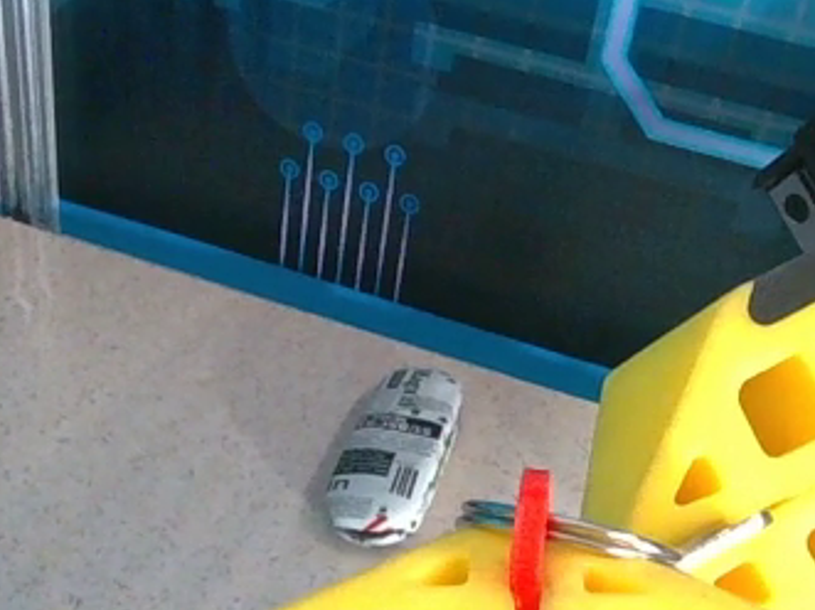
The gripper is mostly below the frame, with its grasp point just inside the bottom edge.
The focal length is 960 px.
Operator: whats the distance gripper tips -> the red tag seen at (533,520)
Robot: 13 mm
